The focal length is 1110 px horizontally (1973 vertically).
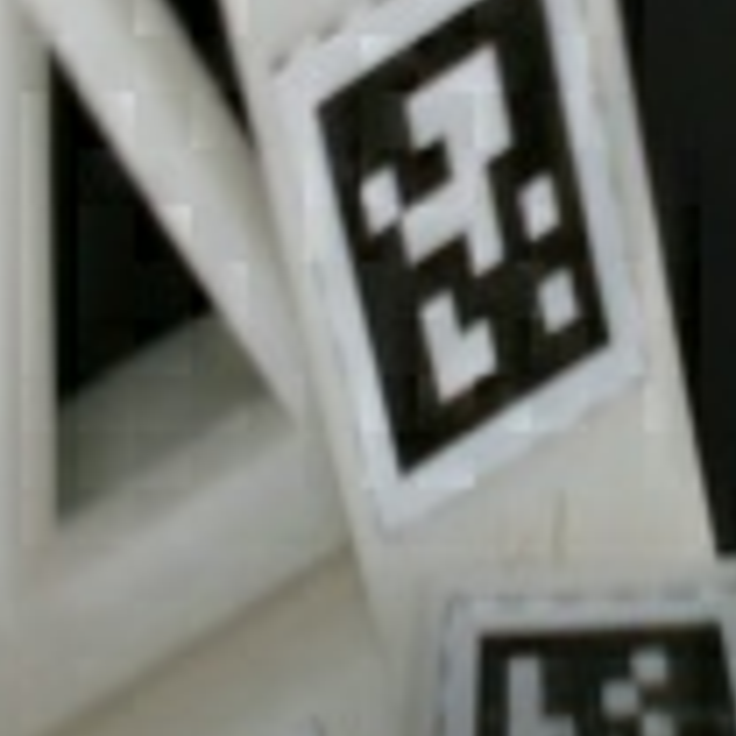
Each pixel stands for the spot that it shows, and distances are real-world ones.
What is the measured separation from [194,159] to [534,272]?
0.034 meters

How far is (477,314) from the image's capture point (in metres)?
0.107

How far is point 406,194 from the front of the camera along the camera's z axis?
0.106m

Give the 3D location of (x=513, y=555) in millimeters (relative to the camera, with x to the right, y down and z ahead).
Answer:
(14, 10, 109)

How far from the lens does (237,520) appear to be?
120 mm

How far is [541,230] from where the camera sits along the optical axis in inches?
4.13

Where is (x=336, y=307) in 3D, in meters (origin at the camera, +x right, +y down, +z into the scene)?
(-0.003, -0.003, 0.108)

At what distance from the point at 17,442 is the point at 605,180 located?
6.1 cm

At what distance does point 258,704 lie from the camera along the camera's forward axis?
0.115 meters

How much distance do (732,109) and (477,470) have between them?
3.78 inches

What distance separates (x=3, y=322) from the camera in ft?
0.382

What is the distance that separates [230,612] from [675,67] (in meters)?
0.100

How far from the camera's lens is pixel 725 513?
0.649 ft

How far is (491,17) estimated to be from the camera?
4.06 inches

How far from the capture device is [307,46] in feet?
0.346

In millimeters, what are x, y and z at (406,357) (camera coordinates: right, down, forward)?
(4, -1, 108)

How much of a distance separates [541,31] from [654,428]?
24 mm
